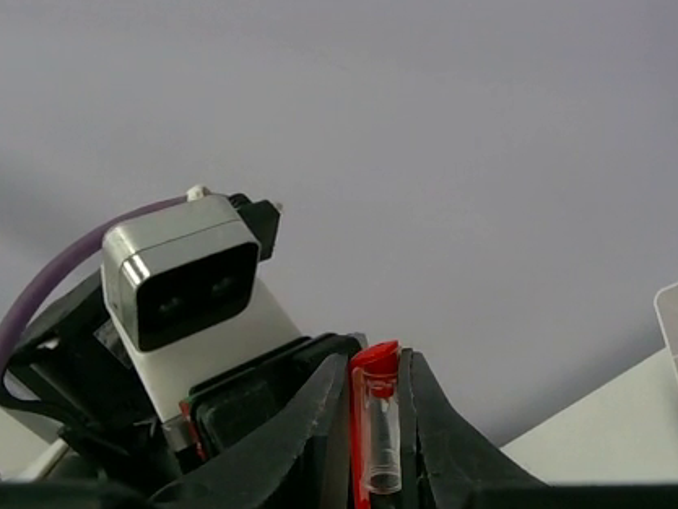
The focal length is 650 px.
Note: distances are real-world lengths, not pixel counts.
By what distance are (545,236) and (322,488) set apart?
53.1 centimetres

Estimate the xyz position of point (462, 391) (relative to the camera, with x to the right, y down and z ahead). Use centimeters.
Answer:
(13.0, 14.4, 66.2)

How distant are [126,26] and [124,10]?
0.041 feet

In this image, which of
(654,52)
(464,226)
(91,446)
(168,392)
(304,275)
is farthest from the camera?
(304,275)

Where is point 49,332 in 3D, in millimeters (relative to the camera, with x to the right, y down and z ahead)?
(-113, 31, 261)

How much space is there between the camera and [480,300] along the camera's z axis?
616 mm

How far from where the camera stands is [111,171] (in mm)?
607

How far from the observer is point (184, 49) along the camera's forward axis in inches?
21.82

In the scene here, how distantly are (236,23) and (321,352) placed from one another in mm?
396

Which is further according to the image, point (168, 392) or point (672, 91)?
point (672, 91)

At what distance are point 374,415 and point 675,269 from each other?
0.531m

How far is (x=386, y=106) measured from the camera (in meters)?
0.551

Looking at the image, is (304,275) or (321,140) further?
(304,275)

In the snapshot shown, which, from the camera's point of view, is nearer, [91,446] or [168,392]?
[168,392]

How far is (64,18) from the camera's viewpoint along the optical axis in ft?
1.833

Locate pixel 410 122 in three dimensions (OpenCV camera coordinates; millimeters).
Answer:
(62, -113, 554)

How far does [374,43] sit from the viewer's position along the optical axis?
1.743 ft

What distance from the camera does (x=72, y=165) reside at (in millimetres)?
610

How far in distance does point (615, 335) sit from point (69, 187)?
0.541 m

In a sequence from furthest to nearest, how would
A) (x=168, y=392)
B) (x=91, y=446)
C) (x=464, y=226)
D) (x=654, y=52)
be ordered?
(x=464, y=226) → (x=654, y=52) → (x=91, y=446) → (x=168, y=392)

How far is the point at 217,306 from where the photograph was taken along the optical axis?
0.712 feet

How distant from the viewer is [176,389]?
21.5 centimetres

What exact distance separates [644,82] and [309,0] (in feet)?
0.923
